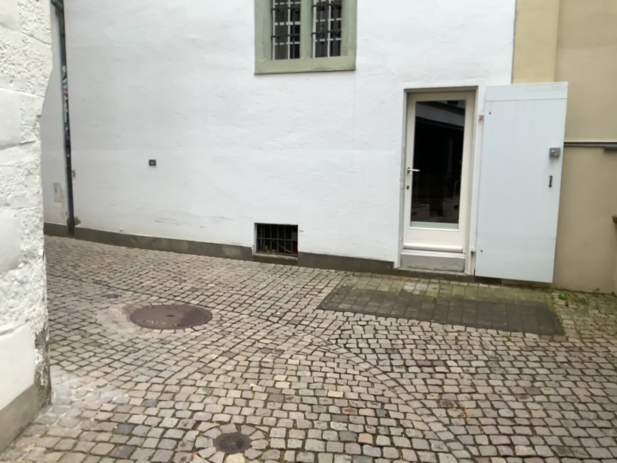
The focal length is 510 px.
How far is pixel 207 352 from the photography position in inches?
152

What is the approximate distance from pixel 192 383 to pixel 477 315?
288 centimetres

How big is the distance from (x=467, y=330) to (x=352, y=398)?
1.70m

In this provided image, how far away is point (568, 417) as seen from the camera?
302cm

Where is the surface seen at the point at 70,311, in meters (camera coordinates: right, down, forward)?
(-2.07, 0.70, 4.52)

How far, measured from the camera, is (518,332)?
4.41 m

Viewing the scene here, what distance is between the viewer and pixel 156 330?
4238mm

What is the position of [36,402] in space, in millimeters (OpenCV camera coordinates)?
(-1477, 945, 2814)

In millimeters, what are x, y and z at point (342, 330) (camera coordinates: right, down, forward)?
(344, 874, 4512)

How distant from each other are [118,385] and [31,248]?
103 centimetres

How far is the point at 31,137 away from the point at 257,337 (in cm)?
234

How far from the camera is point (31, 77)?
2.63 meters

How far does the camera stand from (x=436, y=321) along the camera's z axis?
4777 mm

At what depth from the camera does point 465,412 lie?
10.1ft

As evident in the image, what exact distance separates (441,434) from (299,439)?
797 millimetres

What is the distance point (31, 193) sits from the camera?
2.72 meters

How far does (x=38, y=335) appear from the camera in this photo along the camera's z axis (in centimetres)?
287
